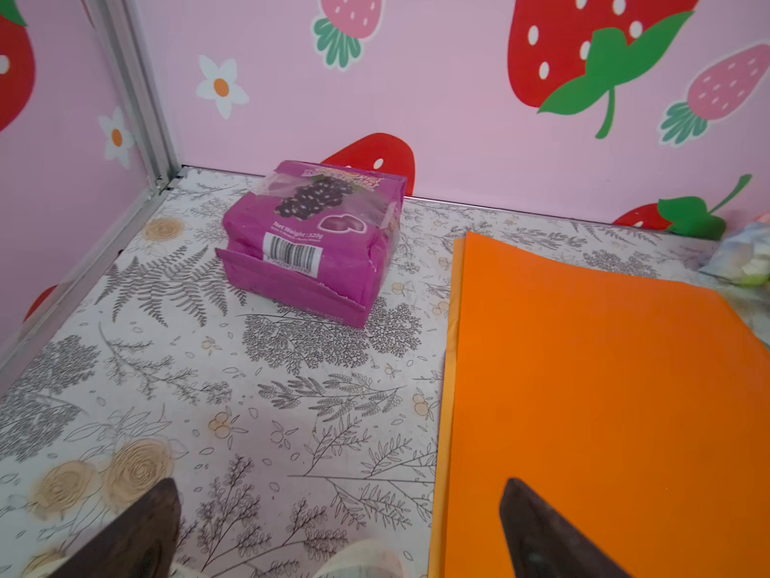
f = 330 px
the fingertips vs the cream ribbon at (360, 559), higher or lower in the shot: higher
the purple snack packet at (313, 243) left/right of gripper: left
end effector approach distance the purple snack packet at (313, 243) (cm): 17.7
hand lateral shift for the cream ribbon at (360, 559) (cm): right by 1.1
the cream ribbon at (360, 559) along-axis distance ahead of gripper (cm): 4.2
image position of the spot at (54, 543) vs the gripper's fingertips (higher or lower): lower
